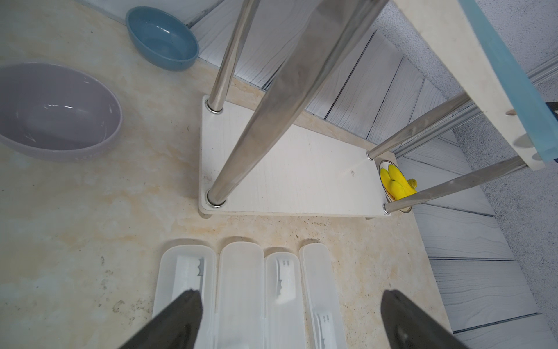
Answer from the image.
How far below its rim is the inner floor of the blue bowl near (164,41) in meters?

0.035 m.

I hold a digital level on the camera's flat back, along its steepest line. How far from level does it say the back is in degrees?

42°.

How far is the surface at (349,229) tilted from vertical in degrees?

90°.

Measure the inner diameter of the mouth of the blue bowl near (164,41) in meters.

0.105 m.

